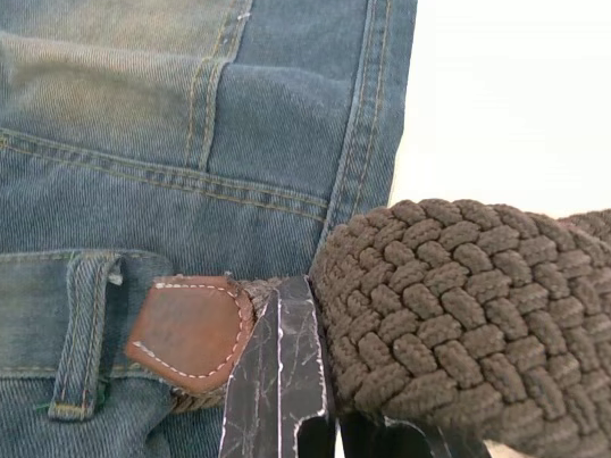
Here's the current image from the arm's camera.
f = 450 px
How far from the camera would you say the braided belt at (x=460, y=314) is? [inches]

About 2.5in

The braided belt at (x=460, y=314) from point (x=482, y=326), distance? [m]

About 0.003m

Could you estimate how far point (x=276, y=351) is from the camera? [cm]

About 6.8cm

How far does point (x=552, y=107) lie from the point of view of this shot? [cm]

About 17.5cm

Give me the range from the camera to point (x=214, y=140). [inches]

About 7.1in

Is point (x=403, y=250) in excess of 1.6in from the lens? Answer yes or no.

Yes

